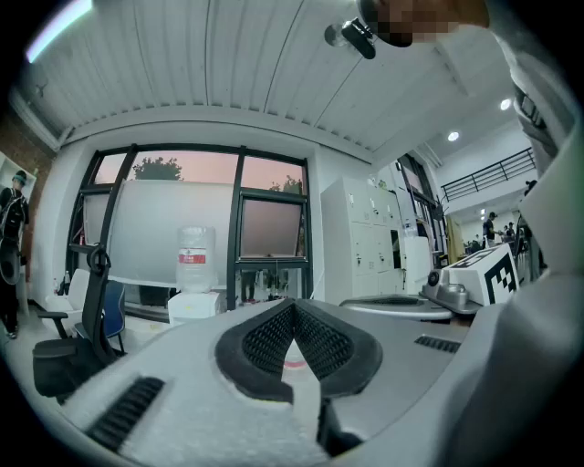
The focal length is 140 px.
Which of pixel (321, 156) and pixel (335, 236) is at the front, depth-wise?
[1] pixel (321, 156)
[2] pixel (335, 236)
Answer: [2]
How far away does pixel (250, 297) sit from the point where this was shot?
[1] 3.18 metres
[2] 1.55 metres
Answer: [2]
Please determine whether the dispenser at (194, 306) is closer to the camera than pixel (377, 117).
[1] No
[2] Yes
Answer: [2]
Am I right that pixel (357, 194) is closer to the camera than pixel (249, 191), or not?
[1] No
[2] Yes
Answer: [2]
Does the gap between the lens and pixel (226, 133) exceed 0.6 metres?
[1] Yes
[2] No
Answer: [1]
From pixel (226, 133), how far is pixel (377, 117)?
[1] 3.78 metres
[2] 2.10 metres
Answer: [2]
